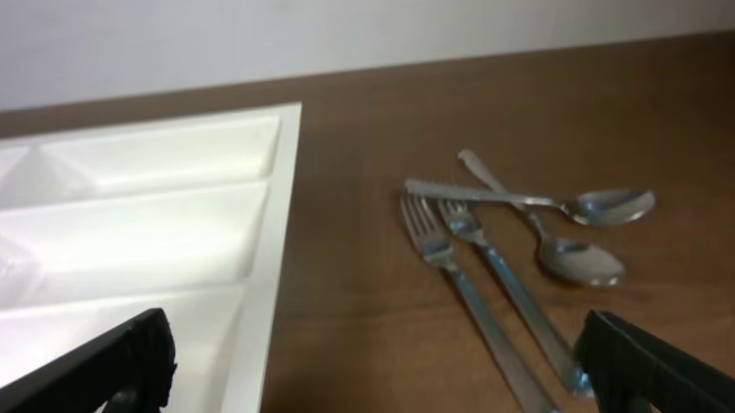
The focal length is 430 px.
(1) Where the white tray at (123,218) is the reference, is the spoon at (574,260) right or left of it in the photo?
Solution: right
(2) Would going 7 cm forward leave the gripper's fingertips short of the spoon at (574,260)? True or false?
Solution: true
